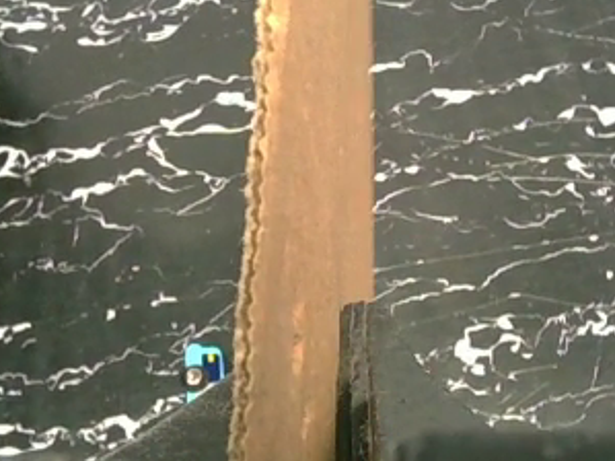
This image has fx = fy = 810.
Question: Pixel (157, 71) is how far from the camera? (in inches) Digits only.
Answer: 24.4

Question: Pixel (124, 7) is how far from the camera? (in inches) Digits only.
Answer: 25.8

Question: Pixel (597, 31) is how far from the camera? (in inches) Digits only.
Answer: 22.9

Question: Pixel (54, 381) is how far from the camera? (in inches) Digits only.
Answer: 20.2

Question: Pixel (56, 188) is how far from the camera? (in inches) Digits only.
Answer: 22.9

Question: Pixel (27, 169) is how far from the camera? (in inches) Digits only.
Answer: 23.3

